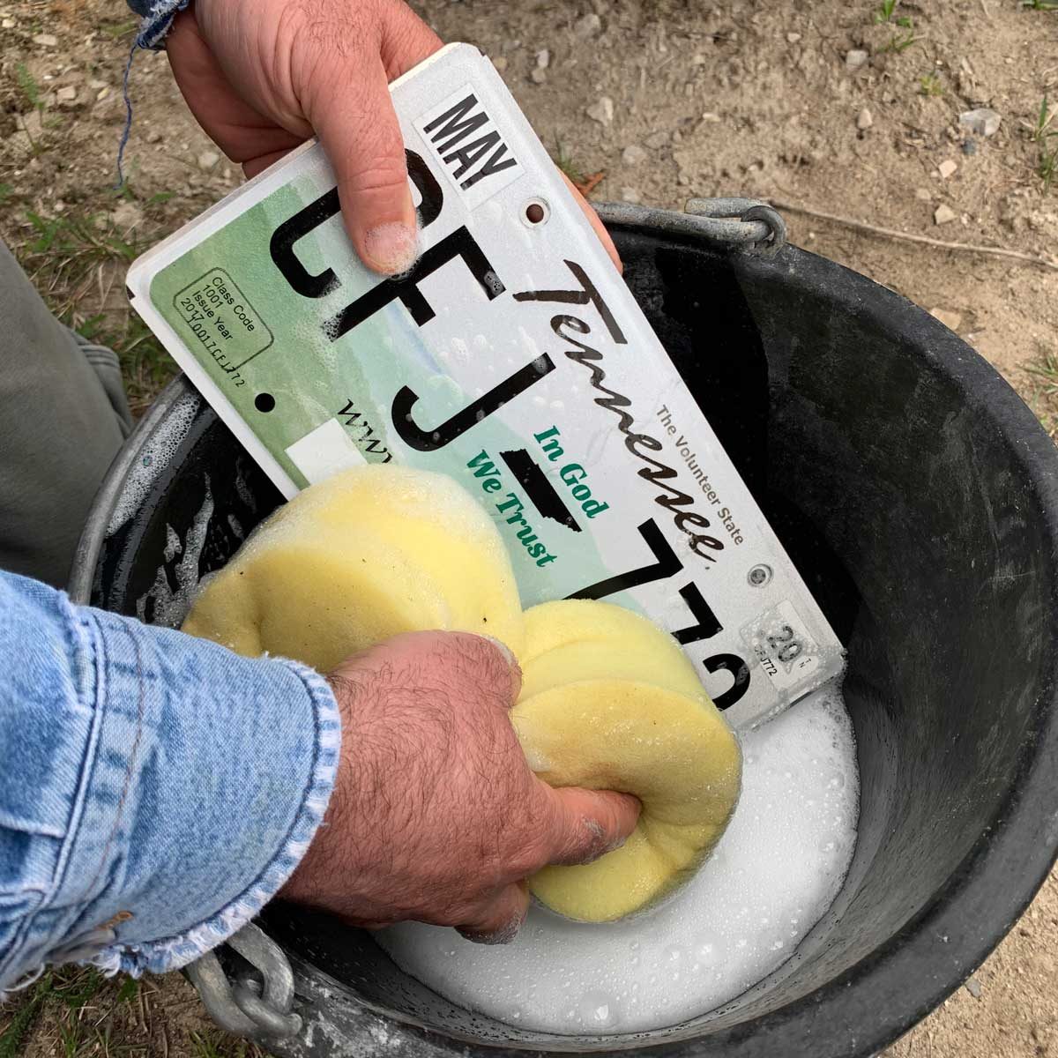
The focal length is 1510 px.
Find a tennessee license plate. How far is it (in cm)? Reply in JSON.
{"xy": [488, 383], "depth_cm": 59.1}
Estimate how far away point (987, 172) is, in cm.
82.5
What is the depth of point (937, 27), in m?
0.85
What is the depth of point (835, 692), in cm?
67.4
